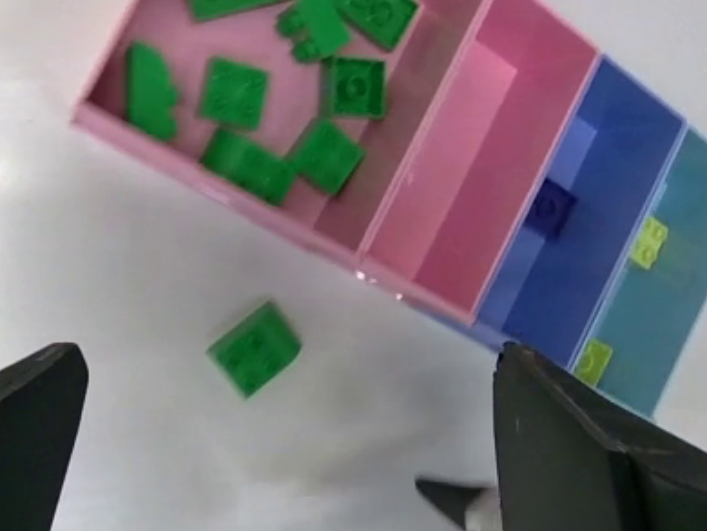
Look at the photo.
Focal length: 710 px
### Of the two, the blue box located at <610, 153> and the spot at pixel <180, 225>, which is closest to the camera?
The spot at pixel <180, 225>

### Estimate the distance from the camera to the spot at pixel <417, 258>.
446 millimetres

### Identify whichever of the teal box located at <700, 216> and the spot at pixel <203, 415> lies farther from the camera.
The teal box located at <700, 216>

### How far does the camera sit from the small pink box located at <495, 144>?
441 millimetres

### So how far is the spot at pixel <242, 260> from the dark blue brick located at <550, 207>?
204 millimetres

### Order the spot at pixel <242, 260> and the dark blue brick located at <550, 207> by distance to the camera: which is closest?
The spot at pixel <242, 260>

